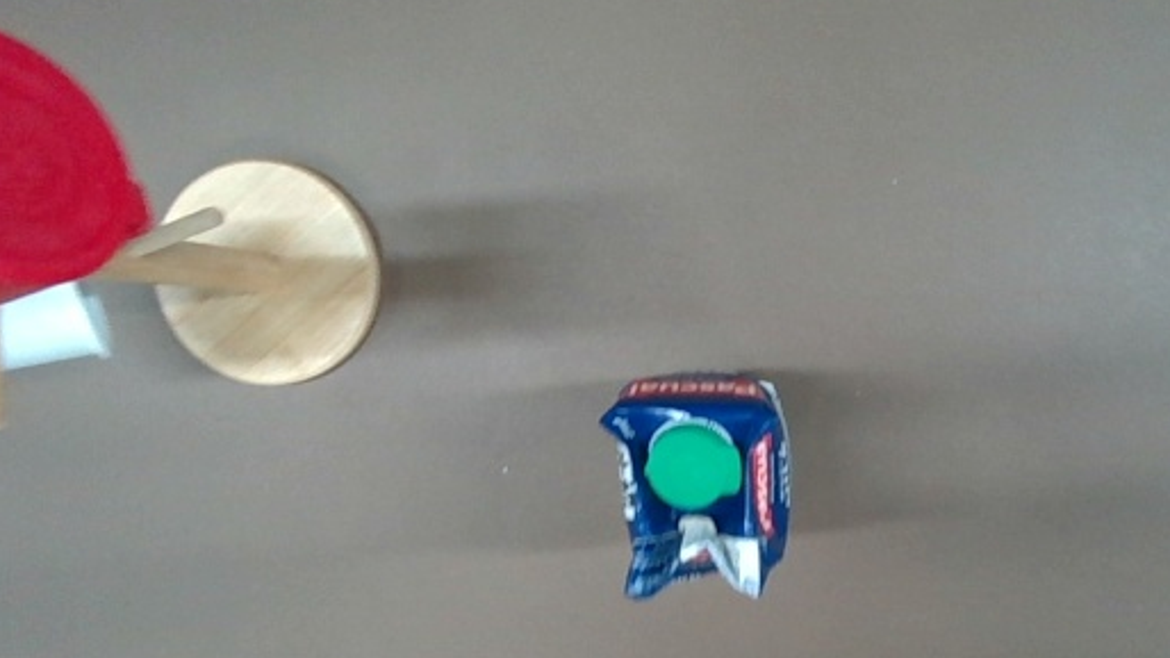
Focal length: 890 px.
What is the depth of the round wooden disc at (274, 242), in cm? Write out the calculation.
Real span ≈ 12.4 cm
Edge pixels: (257, 383), (284, 164)
Span in the image = sqrt((284 - 257)^2 + (383 - 164)^2) = 221 px
Depth = focal length * real span / span in the image = 890 * 12.4 / 221 = 49.9 cm
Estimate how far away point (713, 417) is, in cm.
32.9
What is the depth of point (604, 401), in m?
0.515
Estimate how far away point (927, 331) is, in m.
0.509
